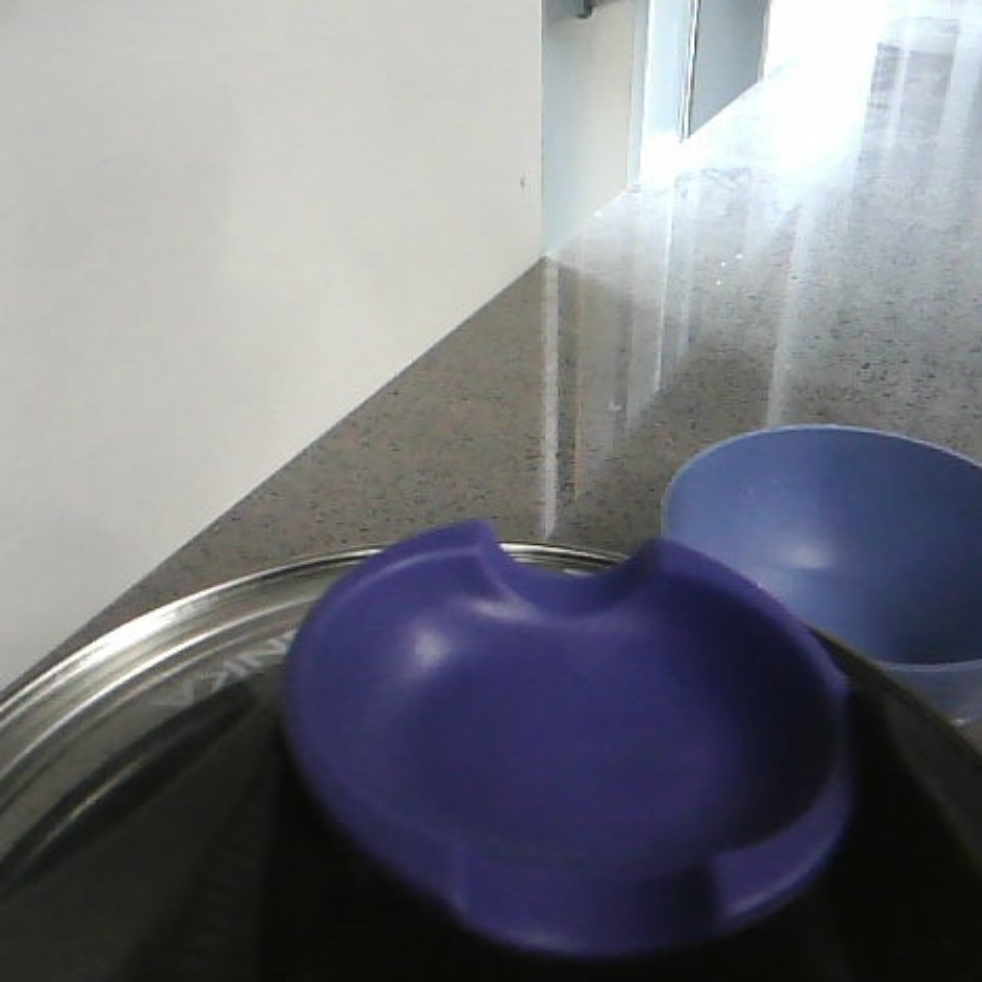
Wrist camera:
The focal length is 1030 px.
* **the blue bowl seen at (599, 760) width, estimated:** 56 mm
